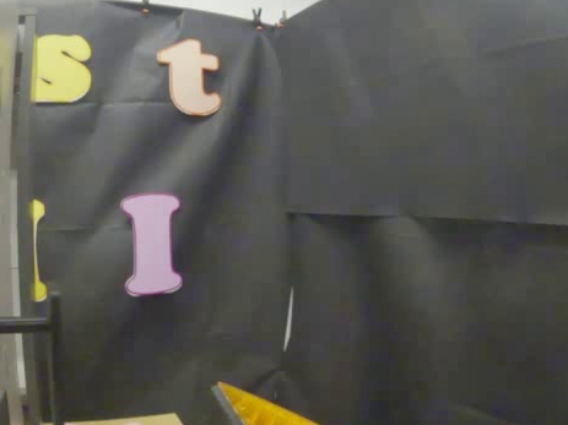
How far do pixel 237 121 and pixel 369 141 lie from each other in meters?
0.43

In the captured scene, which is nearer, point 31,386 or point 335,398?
point 31,386

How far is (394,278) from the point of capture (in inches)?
40.24

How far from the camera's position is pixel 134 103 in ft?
3.53

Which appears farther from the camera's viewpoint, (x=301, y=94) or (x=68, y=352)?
(x=301, y=94)

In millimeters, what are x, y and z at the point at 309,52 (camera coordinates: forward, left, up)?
(1239, -134, 589)

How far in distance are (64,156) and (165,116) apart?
1.074 feet

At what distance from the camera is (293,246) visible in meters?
1.32

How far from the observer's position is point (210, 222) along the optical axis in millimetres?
1194

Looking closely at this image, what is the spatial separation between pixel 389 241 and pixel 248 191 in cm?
48.2

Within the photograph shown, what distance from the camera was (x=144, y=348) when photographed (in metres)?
1.07

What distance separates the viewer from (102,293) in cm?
99.6

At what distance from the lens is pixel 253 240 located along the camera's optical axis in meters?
1.27

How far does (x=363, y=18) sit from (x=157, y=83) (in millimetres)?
674

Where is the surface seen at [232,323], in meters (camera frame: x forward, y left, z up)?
(1.232, 0.149, -0.402)

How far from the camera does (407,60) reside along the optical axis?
955 mm

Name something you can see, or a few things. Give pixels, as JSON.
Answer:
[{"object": "black bar handle", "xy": [59, 385]}]

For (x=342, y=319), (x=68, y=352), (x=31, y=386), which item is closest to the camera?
(x=31, y=386)
